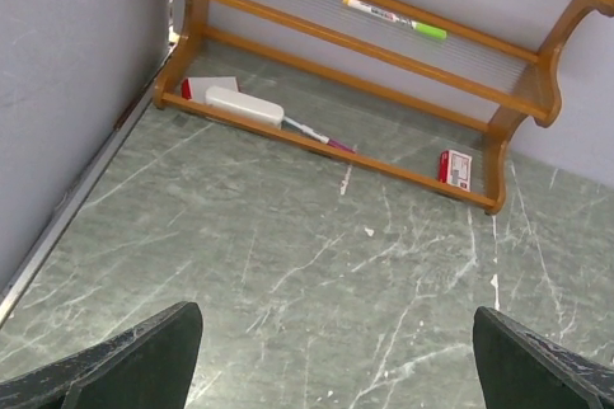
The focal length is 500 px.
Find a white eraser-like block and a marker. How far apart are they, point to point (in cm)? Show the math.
White eraser-like block: pixel (257, 109), depth ~ 65.2 cm
Marker: pixel (359, 5), depth ~ 64.5 cm
Offset in the image plane ~ 18.9 cm
Depth offset = 65.2 - 64.5 = 0.7 cm
Straight-line distance = sqrt(offset in the image plane**2 + depth offset**2) = sqrt(18.9**2 + 0.7**2) = 18.9 cm
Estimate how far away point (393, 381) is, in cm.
52.9
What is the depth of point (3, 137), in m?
0.416
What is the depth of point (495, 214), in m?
0.719
